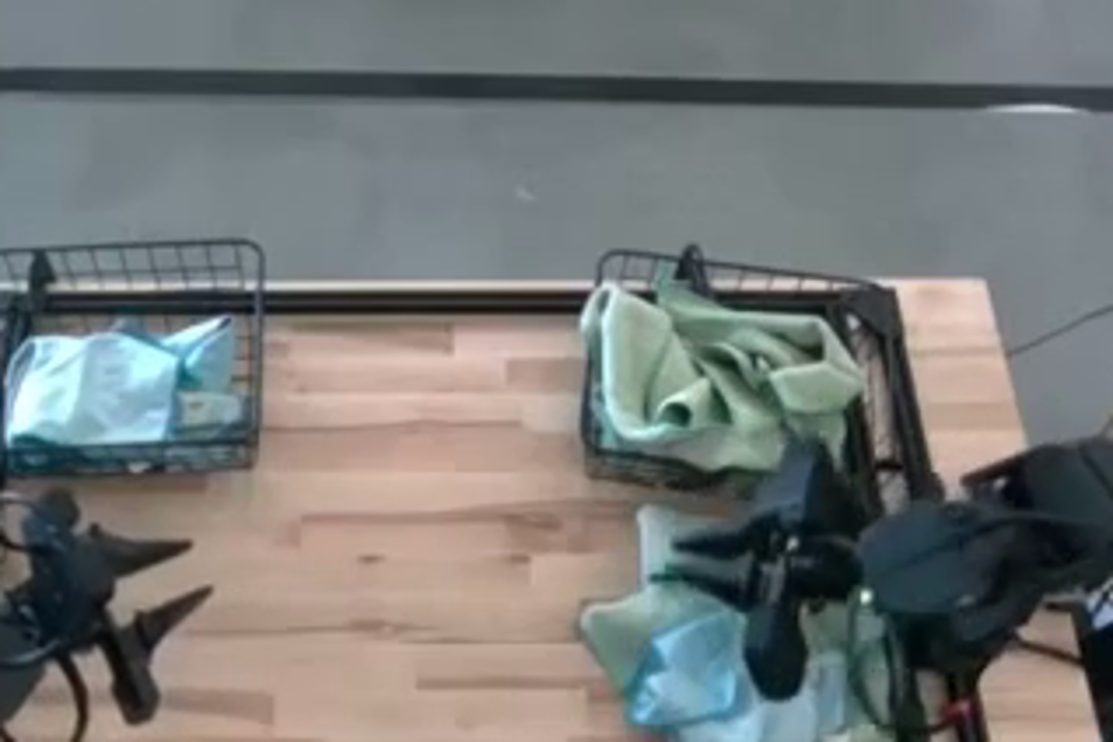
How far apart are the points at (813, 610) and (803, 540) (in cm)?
9.8
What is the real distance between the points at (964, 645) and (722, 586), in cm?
29.6
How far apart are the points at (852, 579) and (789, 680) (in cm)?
7.6
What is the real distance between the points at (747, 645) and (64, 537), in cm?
45.0
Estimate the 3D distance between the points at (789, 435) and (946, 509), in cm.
17.3
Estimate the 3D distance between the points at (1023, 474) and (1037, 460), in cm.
1.4
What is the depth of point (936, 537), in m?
0.598
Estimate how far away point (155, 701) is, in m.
0.777
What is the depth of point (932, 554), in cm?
59.8
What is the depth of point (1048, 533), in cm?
64.3
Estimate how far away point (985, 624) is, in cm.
88.5
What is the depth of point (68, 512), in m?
0.824
